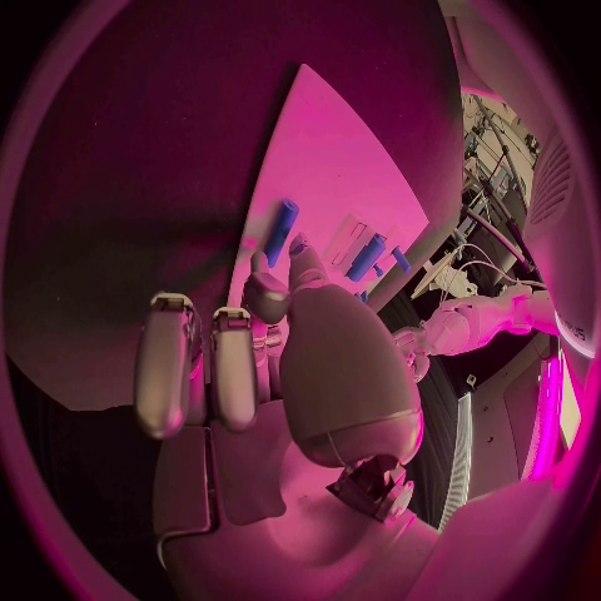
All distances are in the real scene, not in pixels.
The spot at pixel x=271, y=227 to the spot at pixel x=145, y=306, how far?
Roughly 5.3 inches.
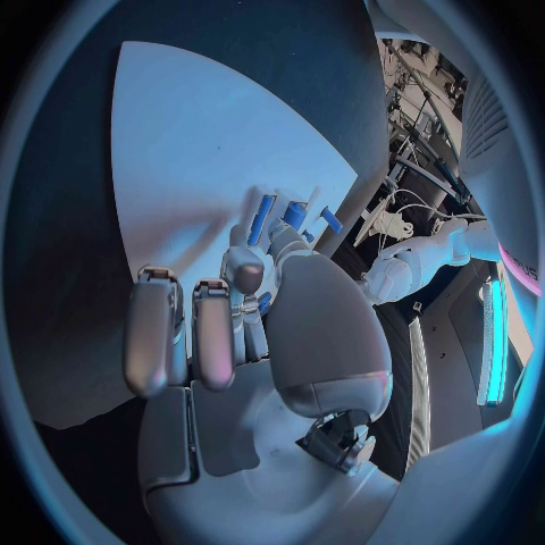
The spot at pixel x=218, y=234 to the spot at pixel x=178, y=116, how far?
Roughly 3.6 inches.
